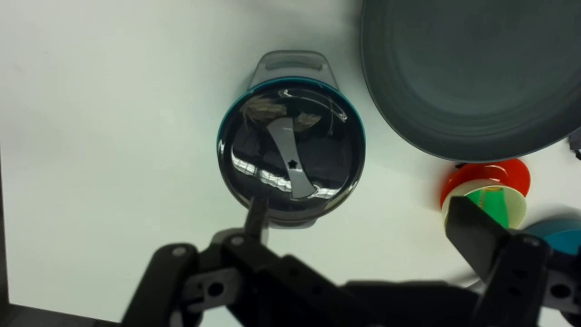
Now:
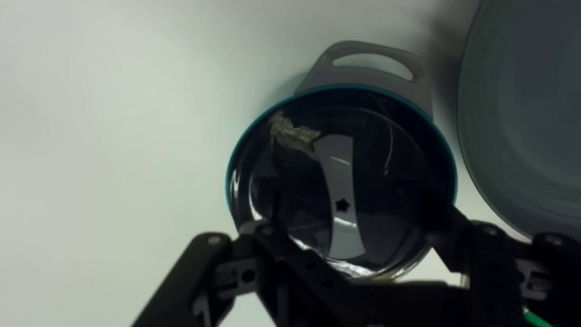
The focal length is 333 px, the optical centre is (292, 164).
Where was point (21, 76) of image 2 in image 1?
[51, 109]
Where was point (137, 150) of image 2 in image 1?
[147, 147]
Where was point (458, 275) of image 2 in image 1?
[405, 193]
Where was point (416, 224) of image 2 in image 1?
[343, 158]
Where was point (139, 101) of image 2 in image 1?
[141, 111]
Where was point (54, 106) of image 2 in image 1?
[80, 126]
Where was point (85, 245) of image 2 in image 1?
[124, 225]
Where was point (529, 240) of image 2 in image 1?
[445, 157]
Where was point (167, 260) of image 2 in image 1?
[188, 225]
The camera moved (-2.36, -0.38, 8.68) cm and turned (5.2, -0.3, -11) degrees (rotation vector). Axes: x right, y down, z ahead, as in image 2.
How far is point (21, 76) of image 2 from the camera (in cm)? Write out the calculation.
Match in image 1: (51, 109)
Lens distortion: small
Without the rotation = (51, 109) rotated by (-5.2, 0.3, 11) degrees = (69, 96)
Disparity in x = 69 - 21 = 48 px
Pixels from centre = 69 - 292 = -223 px
Depth = (focal length × move right - pixels from centre × move ahead) / disparity = (333 × (-2.36) - (-223) × 8.68) / 48 = (-785.88 - (-1935.64)) / 48 = 1149.76 / 48 = 24.0 cm
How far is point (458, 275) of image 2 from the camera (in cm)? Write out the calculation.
Match in image 1: (405, 193)
Lens distortion: small
Without the rotation = (405, 193) rotated by (-5.2, 0.3, 11) degrees = (398, 245)
Disparity in x = 398 - 458 = -60 px
Pixels from centre = 398 - 292 = 106 px
Depth = (focal length × move right - pixels from centre × move ahead) / disparity = (333 × (-2.36) - 106 × 8.68) / (-60) = (-785.88 - 920.08) / (-60) = -1705.96 / (-60) = 28.4 cm
